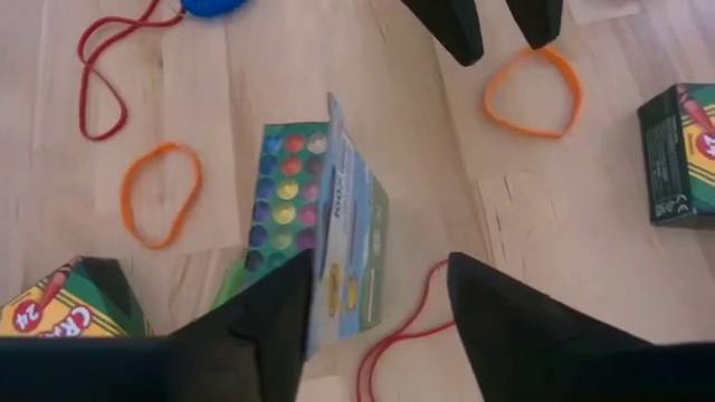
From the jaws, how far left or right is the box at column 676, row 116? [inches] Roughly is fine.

Right: 6 in.

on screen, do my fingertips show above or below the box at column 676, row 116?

Below.

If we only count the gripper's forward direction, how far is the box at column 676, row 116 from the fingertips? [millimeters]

94 mm.

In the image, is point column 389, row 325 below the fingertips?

Yes.

